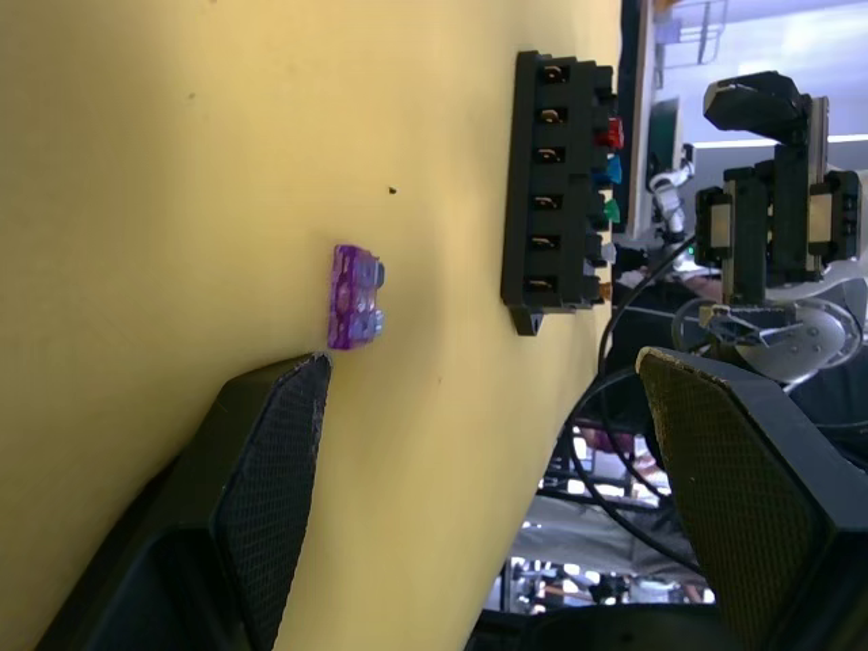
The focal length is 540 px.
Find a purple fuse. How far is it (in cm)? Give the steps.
Location: (357, 299)
Opposite edges: (355, 348), (358, 248)
Size in the image = sqrt((358 - 355)^2 + (348 - 248)^2) = 100 px
Physical size ≈ 1.9 cm
Depth = focal length * physical size / size in the image = 540 * 1.9 / 100 = 10.3 cm
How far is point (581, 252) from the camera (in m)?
0.192
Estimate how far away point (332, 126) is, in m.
0.097
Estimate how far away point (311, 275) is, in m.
0.094
